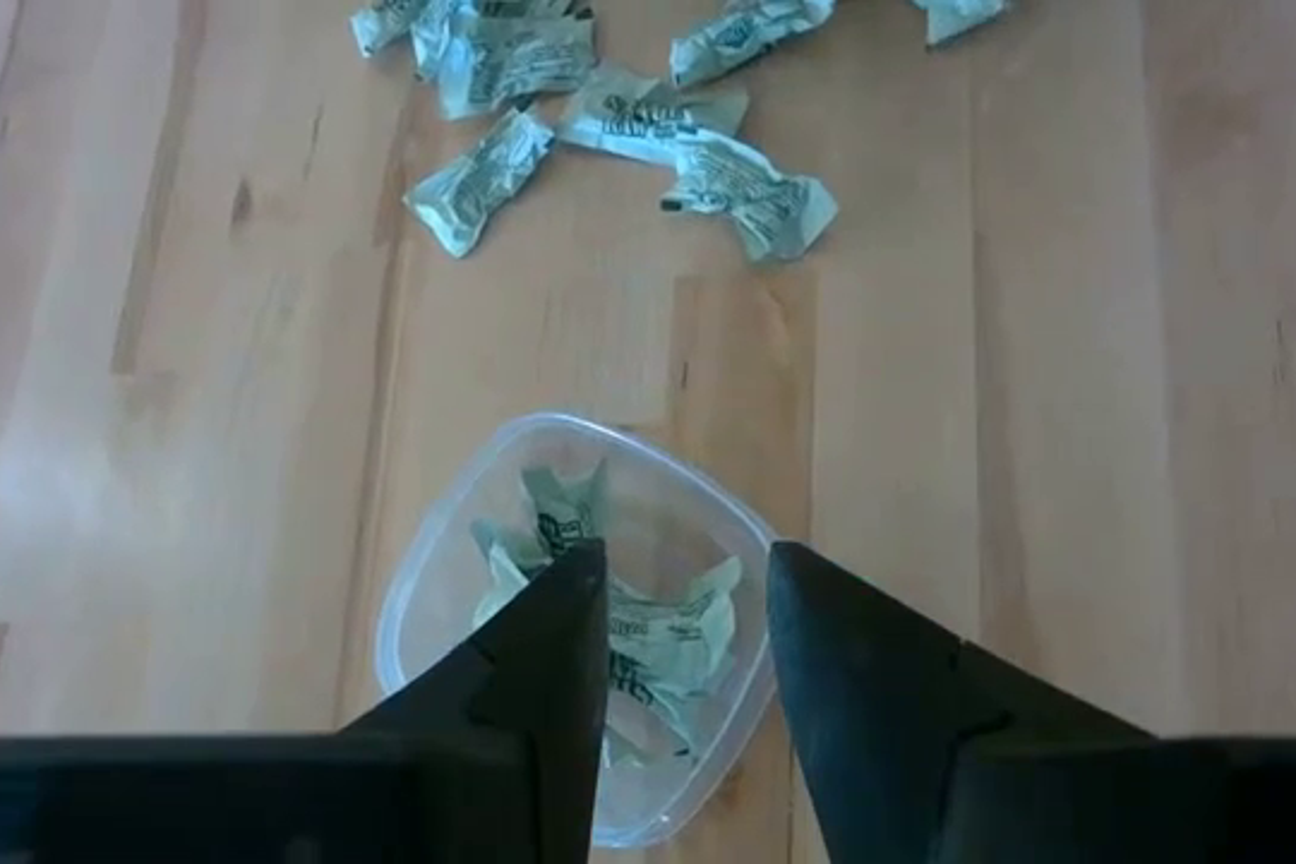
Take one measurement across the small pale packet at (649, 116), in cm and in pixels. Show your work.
Real size ~ 5.7 cm
Opposite edges: (570, 101), (735, 133)
Size in the image = sqrt((735 - 570)**2 + (133 - 101)**2) = 168 px
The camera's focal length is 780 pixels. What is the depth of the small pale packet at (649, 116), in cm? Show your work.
Distance from the camera = focal length * real size / size in the image = 780 * 5.7 / 168 = 26.5 cm
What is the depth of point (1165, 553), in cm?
19.3
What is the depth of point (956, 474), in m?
0.209
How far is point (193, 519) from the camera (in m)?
0.269
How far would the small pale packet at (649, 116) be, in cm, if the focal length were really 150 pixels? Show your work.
Distance from the camera = focal length * real size / size in the image = 150 * 5.7 / 168 = 5.1 cm
